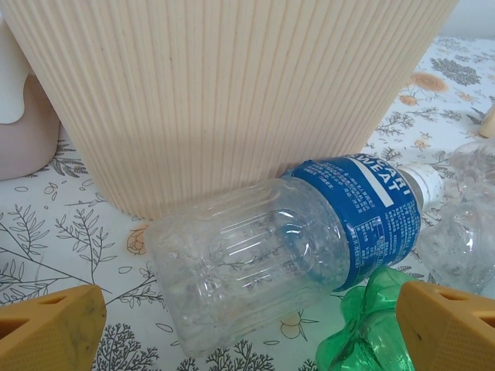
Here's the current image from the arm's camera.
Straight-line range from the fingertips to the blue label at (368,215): 7 cm.
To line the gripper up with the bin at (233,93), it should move 1 cm left and 5 cm up.
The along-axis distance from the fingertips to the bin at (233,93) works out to 6 cm.
